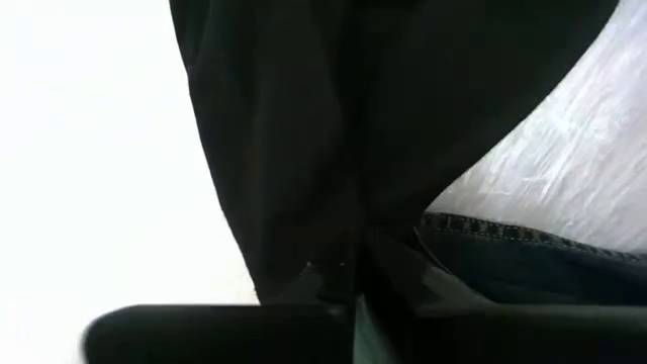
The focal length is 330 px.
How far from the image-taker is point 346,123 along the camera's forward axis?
7.05 inches

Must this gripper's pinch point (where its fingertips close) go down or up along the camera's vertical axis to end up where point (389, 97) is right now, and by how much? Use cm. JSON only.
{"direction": "up", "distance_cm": 6.5}

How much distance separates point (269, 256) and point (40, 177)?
18.5 centimetres

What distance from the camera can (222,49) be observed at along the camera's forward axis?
7.03 inches

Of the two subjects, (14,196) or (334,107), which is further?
(14,196)

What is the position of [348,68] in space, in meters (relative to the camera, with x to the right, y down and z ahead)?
(0.013, -0.062, 0.174)

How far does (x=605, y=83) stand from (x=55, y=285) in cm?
39.4

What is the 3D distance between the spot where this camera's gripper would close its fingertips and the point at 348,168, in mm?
79

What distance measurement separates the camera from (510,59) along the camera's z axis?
17.0 cm

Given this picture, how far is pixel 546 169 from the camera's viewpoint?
0.186 metres

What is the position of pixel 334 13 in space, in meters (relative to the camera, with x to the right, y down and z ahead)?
(0.005, -0.087, 0.167)

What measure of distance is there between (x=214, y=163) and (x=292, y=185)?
0.055 meters

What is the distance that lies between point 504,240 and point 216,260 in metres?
0.184

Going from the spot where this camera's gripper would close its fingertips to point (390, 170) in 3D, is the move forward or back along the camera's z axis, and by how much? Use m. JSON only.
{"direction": "forward", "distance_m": 0.073}

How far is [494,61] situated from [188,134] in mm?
186

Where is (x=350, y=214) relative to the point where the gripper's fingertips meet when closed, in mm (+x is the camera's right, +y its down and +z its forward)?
(4, -1, 77)

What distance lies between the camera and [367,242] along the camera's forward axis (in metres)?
0.089

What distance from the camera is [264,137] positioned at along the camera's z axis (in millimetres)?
182

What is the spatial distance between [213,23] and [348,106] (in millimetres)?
86

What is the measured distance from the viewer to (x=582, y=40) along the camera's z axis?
6.67 inches

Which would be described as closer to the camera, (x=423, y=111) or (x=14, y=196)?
(x=423, y=111)

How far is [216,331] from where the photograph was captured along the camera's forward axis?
3.4 centimetres

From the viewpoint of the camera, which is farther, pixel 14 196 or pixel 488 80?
pixel 14 196

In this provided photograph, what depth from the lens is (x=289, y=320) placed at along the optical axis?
0.034 meters

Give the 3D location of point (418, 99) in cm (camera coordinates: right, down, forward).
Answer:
(5.0, -4.5, 17.5)
